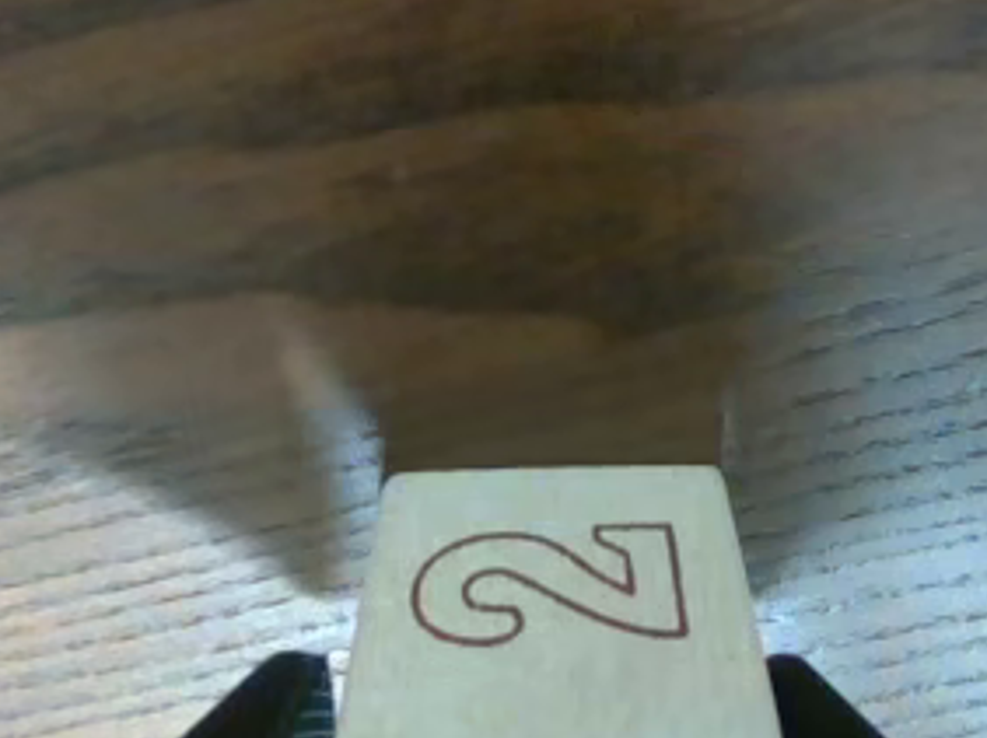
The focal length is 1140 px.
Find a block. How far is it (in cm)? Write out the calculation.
Pixel: (561, 736)
Edge pixels: (344, 704), (771, 704)
Apparent size = 771 − 344 = 427 px
Actual size ≈ 2.9 cm
Depth = focal length × actual size / apparent size = 1140 × 2.9 / 427 = 7.7 cm
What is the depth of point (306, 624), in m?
0.107
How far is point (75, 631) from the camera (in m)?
0.108
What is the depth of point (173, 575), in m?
0.105
